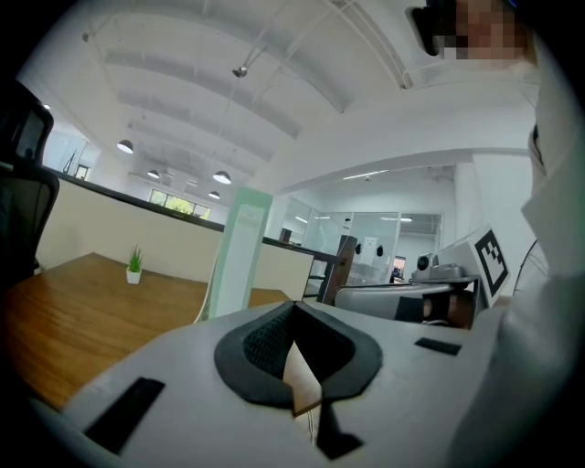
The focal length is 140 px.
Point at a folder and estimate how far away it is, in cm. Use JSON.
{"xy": [239, 260], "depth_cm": 14.5}
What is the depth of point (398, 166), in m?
1.260
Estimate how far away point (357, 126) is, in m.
1.591
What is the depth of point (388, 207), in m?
2.839
